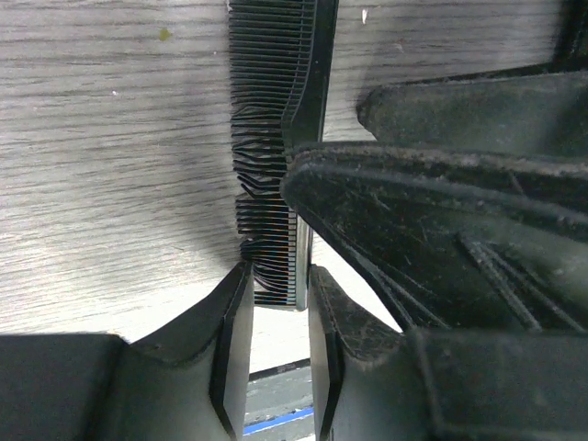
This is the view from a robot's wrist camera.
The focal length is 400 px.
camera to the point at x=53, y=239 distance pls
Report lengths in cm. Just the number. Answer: 11.2
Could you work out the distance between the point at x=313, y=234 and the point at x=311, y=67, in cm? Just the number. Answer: 6.6
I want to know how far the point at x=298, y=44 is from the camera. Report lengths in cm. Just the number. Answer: 9.7
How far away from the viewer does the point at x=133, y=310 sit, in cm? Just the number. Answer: 14.4
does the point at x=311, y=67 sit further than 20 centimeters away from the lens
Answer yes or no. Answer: No.
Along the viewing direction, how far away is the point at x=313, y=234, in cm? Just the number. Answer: 15.0
